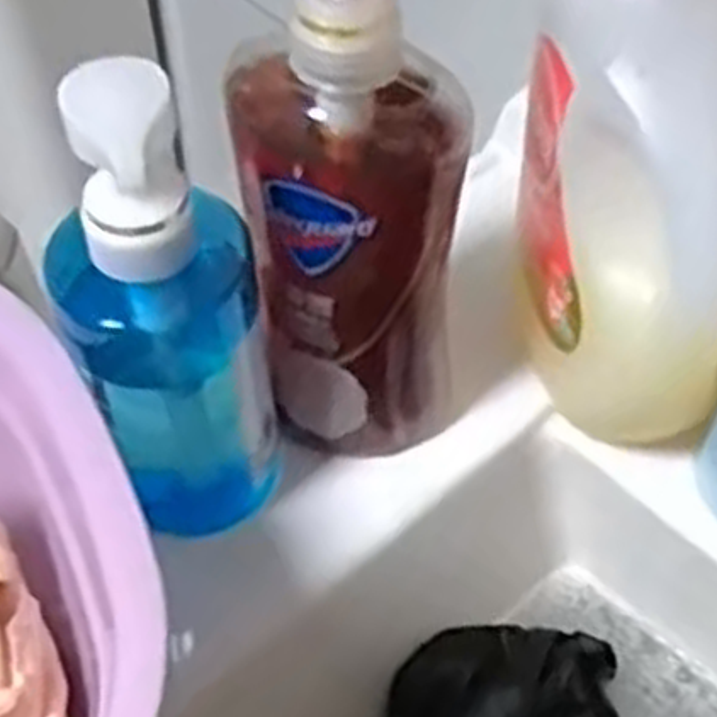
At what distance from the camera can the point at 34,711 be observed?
0.406 m

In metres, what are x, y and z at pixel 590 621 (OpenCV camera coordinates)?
(0.103, 0.117, 0.566)

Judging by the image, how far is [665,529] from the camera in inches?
21.08

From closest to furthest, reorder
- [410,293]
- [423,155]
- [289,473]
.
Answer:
[423,155]
[410,293]
[289,473]

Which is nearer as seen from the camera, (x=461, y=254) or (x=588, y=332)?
(x=588, y=332)

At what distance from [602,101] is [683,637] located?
0.243 meters

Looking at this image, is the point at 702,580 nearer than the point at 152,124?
No

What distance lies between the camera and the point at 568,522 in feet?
1.859

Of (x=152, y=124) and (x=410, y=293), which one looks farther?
(x=410, y=293)

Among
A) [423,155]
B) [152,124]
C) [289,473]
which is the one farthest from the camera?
[289,473]

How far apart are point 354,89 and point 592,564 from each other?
25.7 cm

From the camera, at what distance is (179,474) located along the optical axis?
1.689 ft

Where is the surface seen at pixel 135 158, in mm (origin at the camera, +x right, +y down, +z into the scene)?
(-62, -55, 367)

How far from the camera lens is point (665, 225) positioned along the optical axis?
1.432ft

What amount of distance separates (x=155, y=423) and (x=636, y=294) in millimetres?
191

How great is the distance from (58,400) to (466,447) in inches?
7.07

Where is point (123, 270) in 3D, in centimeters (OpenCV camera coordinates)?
(-7.4, -2.7, 41.2)

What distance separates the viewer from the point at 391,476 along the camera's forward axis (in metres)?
0.515

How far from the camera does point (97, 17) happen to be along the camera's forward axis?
2.786 feet

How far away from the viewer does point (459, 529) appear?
538mm

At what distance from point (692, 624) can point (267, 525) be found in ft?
0.614

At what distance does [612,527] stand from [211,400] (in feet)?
0.605

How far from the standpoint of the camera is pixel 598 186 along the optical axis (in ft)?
1.486
